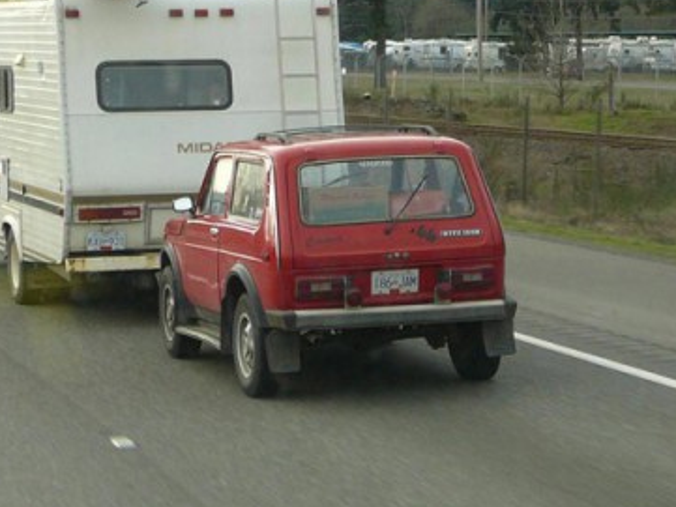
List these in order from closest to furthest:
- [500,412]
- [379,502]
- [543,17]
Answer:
[379,502], [500,412], [543,17]

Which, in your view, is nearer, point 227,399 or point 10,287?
point 227,399

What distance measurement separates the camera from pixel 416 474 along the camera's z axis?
968 cm

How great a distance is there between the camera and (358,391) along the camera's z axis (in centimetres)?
1217

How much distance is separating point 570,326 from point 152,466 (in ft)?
19.2

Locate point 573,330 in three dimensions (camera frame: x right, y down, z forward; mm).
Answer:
(1841, 599, 14853)

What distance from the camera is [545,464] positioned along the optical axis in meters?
9.90

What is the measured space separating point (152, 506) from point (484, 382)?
3.91m

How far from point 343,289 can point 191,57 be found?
4898 millimetres

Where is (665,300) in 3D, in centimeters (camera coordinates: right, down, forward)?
(284, 41, 1652)

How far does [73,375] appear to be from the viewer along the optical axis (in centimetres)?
1307

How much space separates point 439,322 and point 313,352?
2207 mm

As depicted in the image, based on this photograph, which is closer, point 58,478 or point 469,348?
point 58,478

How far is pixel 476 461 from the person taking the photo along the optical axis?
999 centimetres

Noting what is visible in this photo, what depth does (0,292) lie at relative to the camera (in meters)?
17.9

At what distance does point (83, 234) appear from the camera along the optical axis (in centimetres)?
1530

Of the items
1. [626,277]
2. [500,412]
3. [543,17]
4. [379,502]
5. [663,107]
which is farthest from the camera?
[543,17]

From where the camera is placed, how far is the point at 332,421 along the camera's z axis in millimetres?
11181

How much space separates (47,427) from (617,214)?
658 inches

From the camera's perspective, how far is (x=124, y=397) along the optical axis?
12.2 m

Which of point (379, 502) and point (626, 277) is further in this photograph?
point (626, 277)

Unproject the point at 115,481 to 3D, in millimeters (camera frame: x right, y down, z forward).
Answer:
(-1129, 1158, 9602)

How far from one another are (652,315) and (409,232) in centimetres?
454
